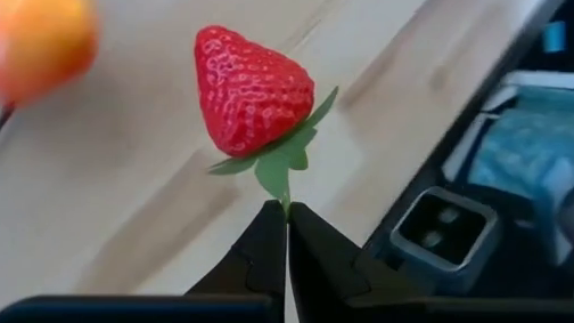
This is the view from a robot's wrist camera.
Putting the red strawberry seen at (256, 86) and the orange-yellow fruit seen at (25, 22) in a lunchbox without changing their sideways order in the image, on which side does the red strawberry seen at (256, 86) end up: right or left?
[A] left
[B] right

B

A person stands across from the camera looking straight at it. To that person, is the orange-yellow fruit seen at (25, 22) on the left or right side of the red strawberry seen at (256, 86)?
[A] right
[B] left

A

